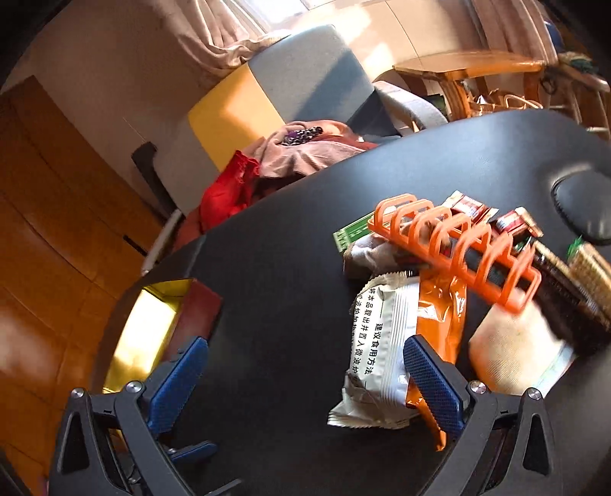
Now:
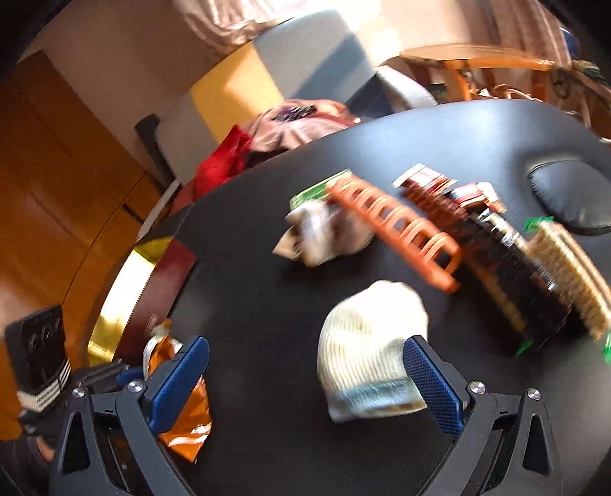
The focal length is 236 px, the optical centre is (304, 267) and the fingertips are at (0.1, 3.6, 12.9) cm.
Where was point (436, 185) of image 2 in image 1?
[480, 214]
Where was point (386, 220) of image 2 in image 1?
[456, 252]
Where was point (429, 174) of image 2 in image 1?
[472, 203]
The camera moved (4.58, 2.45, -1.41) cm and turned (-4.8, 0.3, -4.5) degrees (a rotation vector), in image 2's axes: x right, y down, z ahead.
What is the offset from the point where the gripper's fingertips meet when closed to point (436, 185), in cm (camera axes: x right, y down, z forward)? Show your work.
In image 1: (480, 214)
Lens distortion: too large to triangulate
Depth by eye ≈ 18.3 cm
Right of the camera ≈ 12.2 cm
Down from the camera ≈ -7.6 cm
Offset = (right, down, depth) - fingertips = (12.2, -7.6, 18.3) - (0.1, 3.6, 12.9) = (12.1, -11.2, 5.4) cm
Between the fingers? no
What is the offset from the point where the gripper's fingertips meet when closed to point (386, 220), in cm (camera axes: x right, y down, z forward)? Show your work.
In image 1: (456, 252)
Lens distortion: too large to triangulate
Depth by eye ≈ 14.8 cm
Right of the camera ≈ 5.4 cm
Down from the camera ≈ -3.1 cm
Offset = (right, down, depth) - fingertips = (5.4, -3.1, 14.8) - (0.1, 3.6, 12.9) = (5.3, -6.7, 1.9) cm
Between the fingers? no
